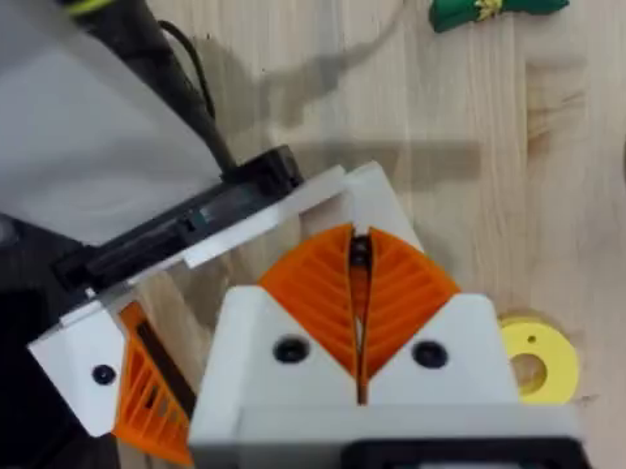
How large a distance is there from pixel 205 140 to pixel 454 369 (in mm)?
126

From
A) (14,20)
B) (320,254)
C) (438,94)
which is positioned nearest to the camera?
(14,20)

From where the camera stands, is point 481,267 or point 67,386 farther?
point 481,267

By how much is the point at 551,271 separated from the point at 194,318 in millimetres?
297

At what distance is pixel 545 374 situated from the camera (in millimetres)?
383

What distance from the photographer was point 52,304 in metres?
1.300

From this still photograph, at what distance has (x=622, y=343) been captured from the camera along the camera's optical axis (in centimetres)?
38.9

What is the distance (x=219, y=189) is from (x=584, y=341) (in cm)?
35.2

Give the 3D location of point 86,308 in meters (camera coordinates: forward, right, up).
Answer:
(0.219, -0.100, -0.033)

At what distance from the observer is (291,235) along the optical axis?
388 mm

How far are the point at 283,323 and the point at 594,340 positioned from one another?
352 mm

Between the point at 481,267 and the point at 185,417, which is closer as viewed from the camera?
the point at 185,417

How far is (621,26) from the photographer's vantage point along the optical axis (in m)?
0.349

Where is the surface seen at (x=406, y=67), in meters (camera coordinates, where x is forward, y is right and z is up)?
(0.361, 0.072, 0.129)

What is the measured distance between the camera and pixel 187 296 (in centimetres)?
40.1

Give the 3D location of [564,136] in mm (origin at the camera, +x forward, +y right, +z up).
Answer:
(364, 199, 78)

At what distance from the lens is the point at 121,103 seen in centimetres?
13.4

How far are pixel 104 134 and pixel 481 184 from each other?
0.995ft

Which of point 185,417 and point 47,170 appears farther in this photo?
point 185,417

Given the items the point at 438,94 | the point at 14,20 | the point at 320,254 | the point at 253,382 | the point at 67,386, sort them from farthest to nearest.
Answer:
the point at 438,94 → the point at 67,386 → the point at 320,254 → the point at 253,382 → the point at 14,20

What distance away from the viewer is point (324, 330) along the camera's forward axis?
15.0cm

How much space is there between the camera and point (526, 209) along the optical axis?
1.229ft

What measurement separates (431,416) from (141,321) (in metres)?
0.165
